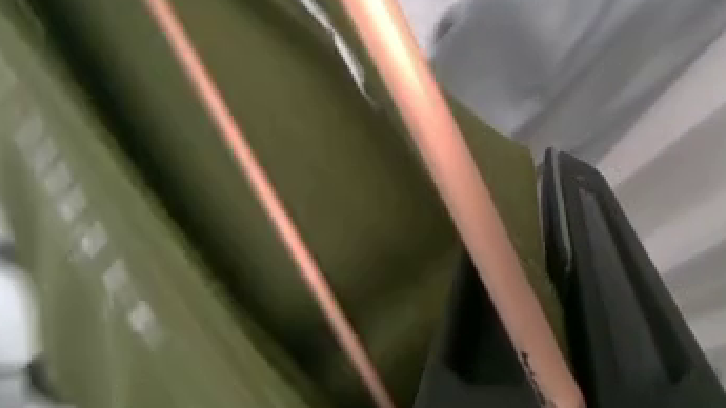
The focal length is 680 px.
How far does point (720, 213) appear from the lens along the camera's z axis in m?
1.124

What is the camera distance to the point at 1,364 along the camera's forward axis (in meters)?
1.029

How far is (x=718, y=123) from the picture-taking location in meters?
1.077

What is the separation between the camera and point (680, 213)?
4.022 feet

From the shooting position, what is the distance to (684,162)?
1.172 m

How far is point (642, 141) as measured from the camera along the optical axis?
124.0cm
